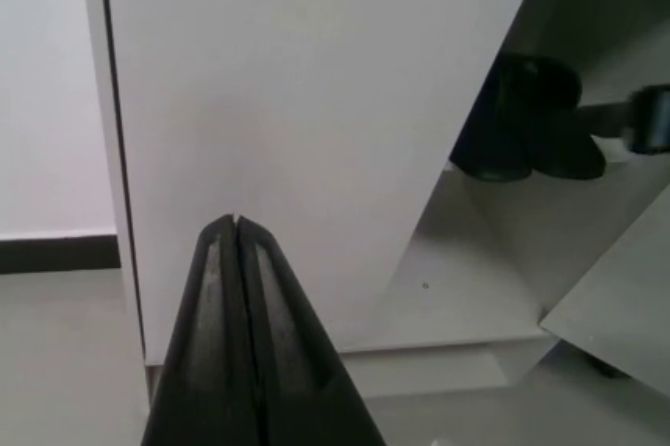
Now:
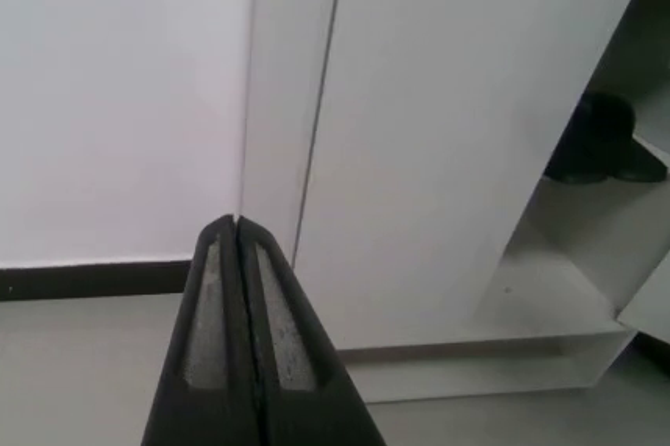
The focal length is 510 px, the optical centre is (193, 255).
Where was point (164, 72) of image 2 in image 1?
[0, 20]
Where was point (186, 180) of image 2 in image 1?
[55, 149]
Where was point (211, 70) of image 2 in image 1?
[59, 18]
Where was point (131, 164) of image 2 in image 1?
out of view
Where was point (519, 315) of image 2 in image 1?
[431, 318]
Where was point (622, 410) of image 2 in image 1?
[544, 418]
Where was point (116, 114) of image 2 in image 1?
out of view
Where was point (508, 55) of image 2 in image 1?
[358, 21]
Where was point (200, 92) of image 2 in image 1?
[50, 45]
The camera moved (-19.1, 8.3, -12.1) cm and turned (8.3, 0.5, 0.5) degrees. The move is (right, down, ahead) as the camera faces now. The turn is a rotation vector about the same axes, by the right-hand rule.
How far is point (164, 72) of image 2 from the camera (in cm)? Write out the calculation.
Match in image 1: (0, 20)
Lens distortion: small
Corrected for the turn = (0, 20) rotated by (-8.3, -0.5, -0.5) degrees = (4, 106)
Shift in x = 4 − 164 = -160 px
Pixels from centre = 4 − 193 = -189 px
Depth = (focal length × move right − pixels from centre × move ahead) / shift = (510 × (-19.1) − (-189) × (-12.1)) / (-160) = (-9741 − 2286.9) / (-160) = -12027.9 / (-160) = 75.2 cm
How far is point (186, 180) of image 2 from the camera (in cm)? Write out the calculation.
Match in image 1: (55, 149)
Lens distortion: small
Corrected for the turn = (55, 149) rotated by (-8.3, -0.5, -0.5) degrees = (52, 225)
Shift in x = 52 − 186 = -134 px
Pixels from centre = 52 − 193 = -141 px
Depth = (focal length × move right − pixels from centre × move ahead) / shift = (510 × (-19.1) − (-141) × (-12.1)) / (-134) = (-9741 − 1706.1) / (-134) = -11447.1 / (-134) = 85.4 cm
